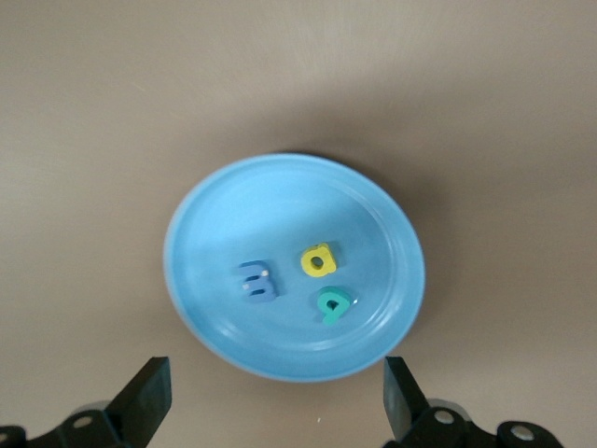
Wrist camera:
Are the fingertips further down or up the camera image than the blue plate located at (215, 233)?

down

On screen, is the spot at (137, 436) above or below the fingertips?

below

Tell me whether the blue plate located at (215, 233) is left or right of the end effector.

left

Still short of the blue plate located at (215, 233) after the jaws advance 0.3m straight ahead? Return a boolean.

false

